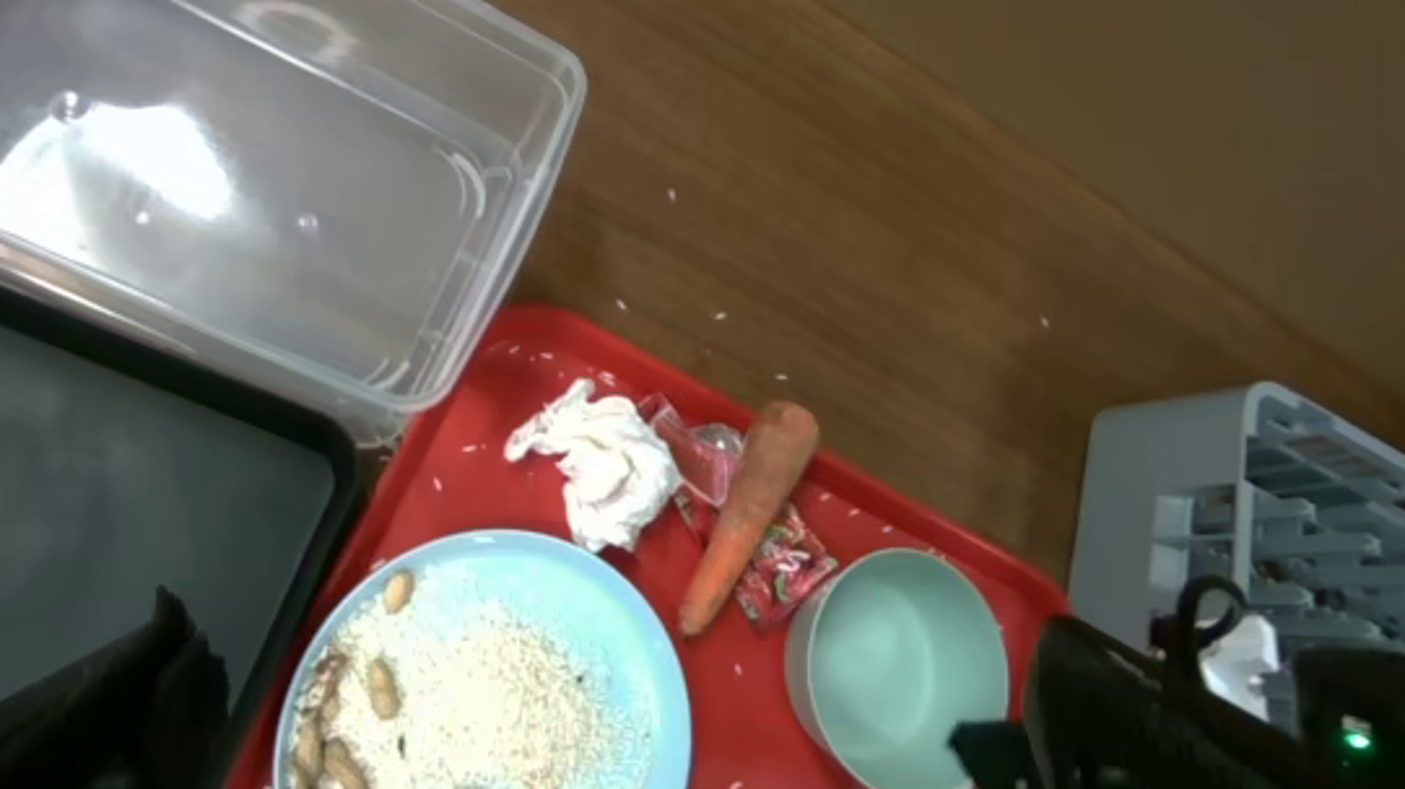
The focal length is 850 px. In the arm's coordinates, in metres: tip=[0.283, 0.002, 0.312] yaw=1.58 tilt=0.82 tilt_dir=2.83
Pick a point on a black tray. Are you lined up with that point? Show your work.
Black tray: pixel (42, 473)
Spot straight below the gripper: (396, 634)
Gap right in the picture ≈ -0.154 m
Gap up in the picture ≈ 0.064 m
Picture right, in the arm's axes = (cos(yaw), sin(yaw)) = (cos(1.58), sin(1.58)) = (-0.009, 1.000)
Picture up, in the arm's axes = (-sin(yaw), cos(yaw)) = (-1.000, -0.009)
Move = gap right * picture right + gap up * picture up = -0.154 * (-0.009, 1.000) + 0.064 * (-1.000, -0.009) = (-0.063, -0.155) m
Target = tip + move = (0.283, 0.002) + (-0.063, -0.155) = (0.220, -0.153) m
Distance to move = sqrt((-0.063)^2 + (-0.155)^2) = 0.167 m
Lined up (within 0.02 m)? 0.167 >= 0.02, so no
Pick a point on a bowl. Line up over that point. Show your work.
Bowl: pixel (897, 670)
Spot straight below the gripper: (396, 634)
Gap right in the picture ≈ 0.270 m
Gap up in the picture ≈ -0.018 m
Picture right, in the arm's axes = (cos(yaw), sin(yaw)) = (cos(1.58), sin(1.58)) = (-0.009, 1.000)
Picture up, in the arm's axes = (-sin(yaw), cos(yaw)) = (-1.000, -0.009)
Move = gap right * picture right + gap up * picture up = 0.270 * (-0.009, 1.000) + (-0.018) * (-1.000, -0.009) = (0.016, 0.270) m
Target = tip + move = (0.283, 0.002) + (0.016, 0.270) = (0.299, 0.272) m
Distance to move = sqrt(0.016^2 + 0.270^2) = 0.270 m
Lined up before moving (within 0.02 m)? 0.270 >= 0.02, so no
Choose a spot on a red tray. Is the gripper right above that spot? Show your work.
Red tray: pixel (764, 777)
Spot straight below the gripper: (396, 634)
Gap right in the picture ≈ 0.187 m
Gap up in the picture ≈ -0.069 m
Picture right, in the arm's axes = (cos(yaw), sin(yaw)) = (cos(1.58), sin(1.58)) = (-0.009, 1.000)
Picture up, in the arm's axes = (-sin(yaw), cos(yaw)) = (-1.000, -0.009)
Move = gap right * picture right + gap up * picture up = 0.187 * (-0.009, 1.000) + (-0.069) * (-1.000, -0.009) = (0.067, 0.188) m
Target = tip + move = (0.283, 0.002) + (0.067, 0.188) = (0.350, 0.190) m
Distance to move = sqrt(0.067^2 + 0.188^2) = 0.200 m
Lined up (within 0.02 m)? 0.200 >= 0.02, so no
